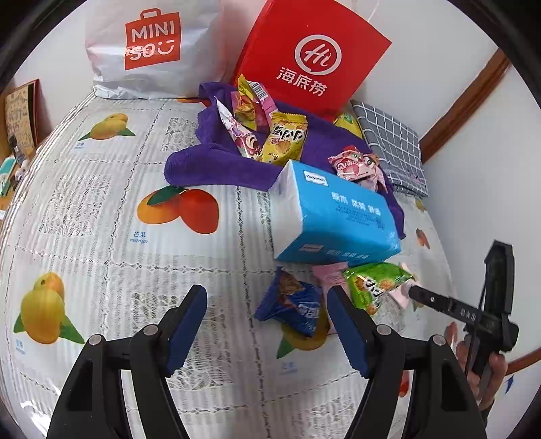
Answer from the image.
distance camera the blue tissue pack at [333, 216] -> 18.1 centimetres
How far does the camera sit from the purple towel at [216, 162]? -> 19.6 centimetres
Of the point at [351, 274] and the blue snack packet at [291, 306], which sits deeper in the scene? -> The point at [351, 274]
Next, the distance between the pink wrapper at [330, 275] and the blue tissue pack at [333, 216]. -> 6.1 centimetres
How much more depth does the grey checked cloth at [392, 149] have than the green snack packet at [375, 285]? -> 25.9 centimetres
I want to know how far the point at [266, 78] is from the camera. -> 29.2 centimetres
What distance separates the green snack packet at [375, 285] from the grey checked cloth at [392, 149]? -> 44.9 centimetres
